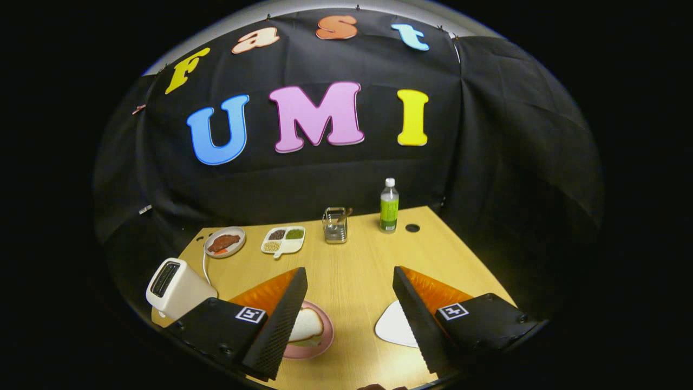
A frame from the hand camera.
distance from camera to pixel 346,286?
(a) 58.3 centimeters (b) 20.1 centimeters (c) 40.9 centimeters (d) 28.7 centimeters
(c) 40.9 centimeters
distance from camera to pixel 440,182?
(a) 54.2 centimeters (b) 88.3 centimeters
(b) 88.3 centimeters
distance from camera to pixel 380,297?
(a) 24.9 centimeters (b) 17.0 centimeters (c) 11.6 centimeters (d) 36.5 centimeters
(d) 36.5 centimeters
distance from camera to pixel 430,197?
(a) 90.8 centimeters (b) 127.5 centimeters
(a) 90.8 centimeters
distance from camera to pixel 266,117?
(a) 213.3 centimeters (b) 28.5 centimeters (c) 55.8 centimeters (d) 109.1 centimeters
(c) 55.8 centimeters
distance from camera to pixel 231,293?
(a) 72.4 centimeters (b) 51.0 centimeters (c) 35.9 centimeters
(c) 35.9 centimeters
